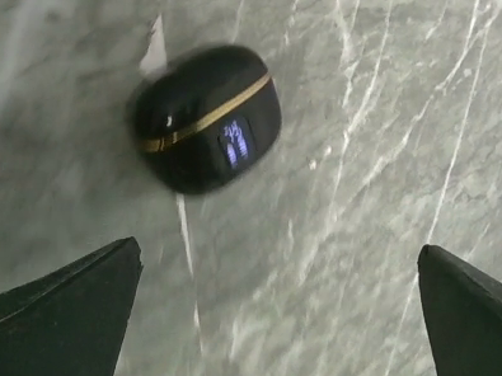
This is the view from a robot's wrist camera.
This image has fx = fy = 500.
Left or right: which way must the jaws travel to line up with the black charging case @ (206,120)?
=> Left, I think.
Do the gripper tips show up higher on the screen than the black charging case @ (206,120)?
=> No.
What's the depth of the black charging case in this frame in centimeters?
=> 15.7 cm.
